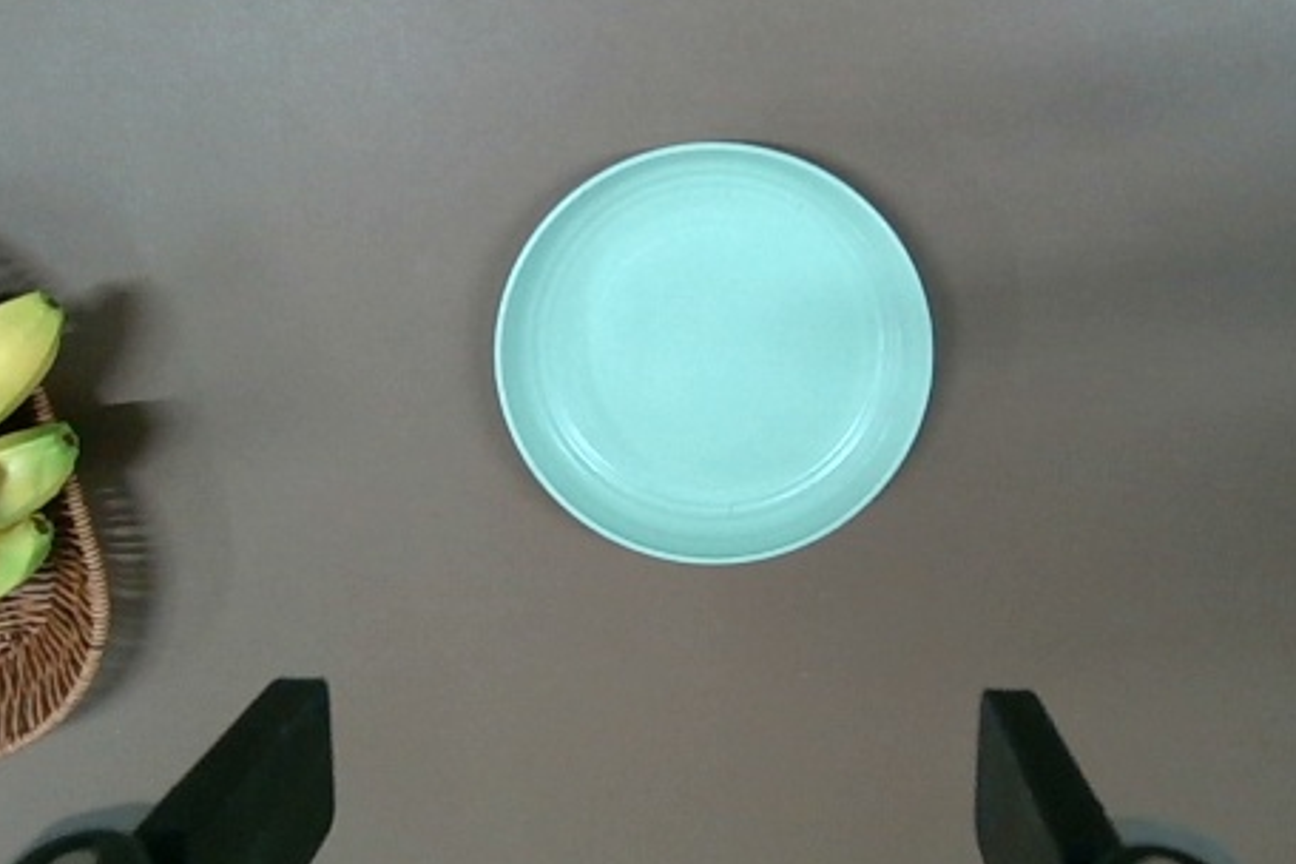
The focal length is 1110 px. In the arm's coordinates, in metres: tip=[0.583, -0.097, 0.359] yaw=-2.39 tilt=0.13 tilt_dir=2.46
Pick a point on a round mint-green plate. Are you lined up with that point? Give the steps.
Round mint-green plate: pixel (711, 331)
Where the gripper would land: (688, 306)
Gap right in the image: about 0.010 m
Gap up in the image: about -0.012 m
Image right, in the arm's axes = (cos(yaw), sin(yaw)) = (cos(-2.39), sin(-2.39)) = (-0.731, -0.683)
Image up, in the arm's axes = (-sin(yaw), cos(yaw)) = (0.683, -0.731)
Move = gap right * image right + gap up * image up = 0.010 * (-0.731, -0.683) + (-0.012) * (0.683, -0.731) = (-0.016, 0.002) m
Target = tip + move = (0.583, -0.097) + (-0.016, 0.002) = (0.567, -0.095) m
Distance to move = sqrt((-0.016)^2 + 0.002^2) = 0.016 m
Lined up (within 0.02 m)? 0.016 < 0.02, so yes
